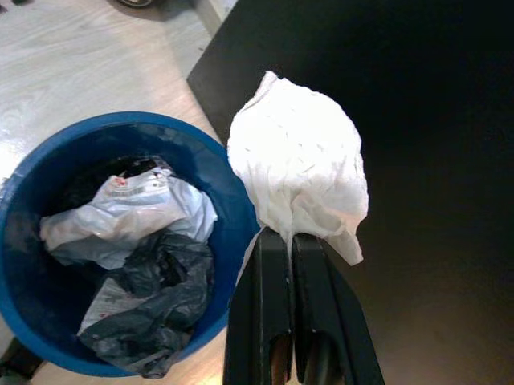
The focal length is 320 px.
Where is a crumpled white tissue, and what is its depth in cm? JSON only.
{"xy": [299, 164], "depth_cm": 11.2}
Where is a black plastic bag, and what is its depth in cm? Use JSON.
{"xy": [153, 300], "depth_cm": 43.6}
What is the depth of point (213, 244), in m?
0.535
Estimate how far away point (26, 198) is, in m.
0.356
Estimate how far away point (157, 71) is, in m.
0.680
